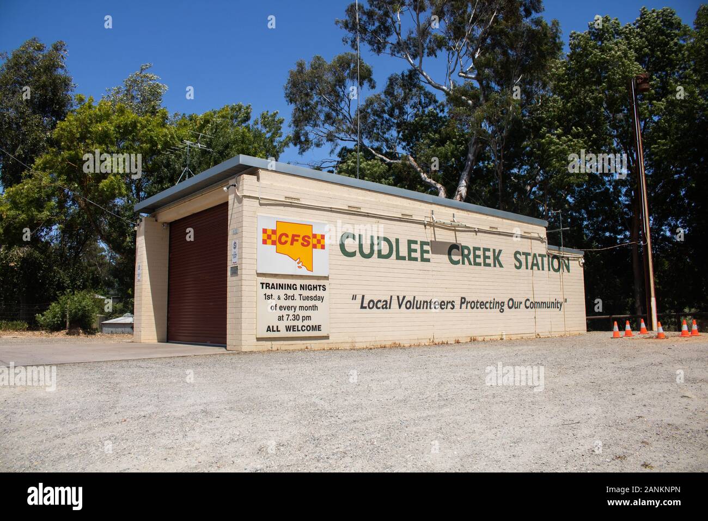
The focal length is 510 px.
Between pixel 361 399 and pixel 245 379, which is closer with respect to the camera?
pixel 361 399

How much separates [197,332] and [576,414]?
38.6 ft

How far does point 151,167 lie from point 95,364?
60.6 feet

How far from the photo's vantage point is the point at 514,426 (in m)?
5.29

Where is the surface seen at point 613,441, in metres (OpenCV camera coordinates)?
(2.46, 1.71, 4.85)

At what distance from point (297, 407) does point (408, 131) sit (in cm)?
3419

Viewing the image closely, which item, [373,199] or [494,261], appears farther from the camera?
[494,261]

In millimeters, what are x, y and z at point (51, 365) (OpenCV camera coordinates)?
(-5240, 1816, 8852)

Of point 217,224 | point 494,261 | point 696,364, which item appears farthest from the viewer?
point 494,261

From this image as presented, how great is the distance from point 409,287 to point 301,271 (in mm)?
4051

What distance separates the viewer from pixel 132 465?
407cm

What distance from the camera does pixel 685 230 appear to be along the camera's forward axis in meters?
29.5

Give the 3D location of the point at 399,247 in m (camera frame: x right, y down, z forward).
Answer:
(1.35, -0.38, 15.16)

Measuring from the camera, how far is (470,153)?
3297cm

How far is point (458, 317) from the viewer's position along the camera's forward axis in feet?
55.4

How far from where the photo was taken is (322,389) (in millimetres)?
7125

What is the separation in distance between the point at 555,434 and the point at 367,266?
9.44 metres

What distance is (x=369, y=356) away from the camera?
444 inches

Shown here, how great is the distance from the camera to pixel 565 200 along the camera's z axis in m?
31.4

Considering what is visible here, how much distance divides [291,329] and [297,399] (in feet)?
19.5

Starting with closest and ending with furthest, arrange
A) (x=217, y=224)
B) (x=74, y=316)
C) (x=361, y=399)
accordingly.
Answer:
(x=361, y=399)
(x=217, y=224)
(x=74, y=316)

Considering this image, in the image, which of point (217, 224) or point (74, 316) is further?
point (74, 316)
